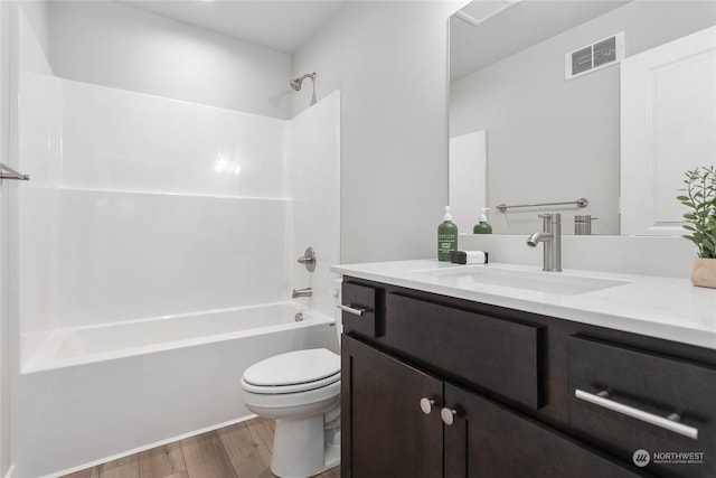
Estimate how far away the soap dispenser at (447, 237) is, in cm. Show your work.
Endpoints: (447, 205), (447, 261)
Actual size: about 21.8 cm
Size in pixels = 261 - 205 = 56 px
Focal length: about 360 px
Depth = focal length * actual size / size in pixels = 360 * 21.8 / 56 = 140.1 cm
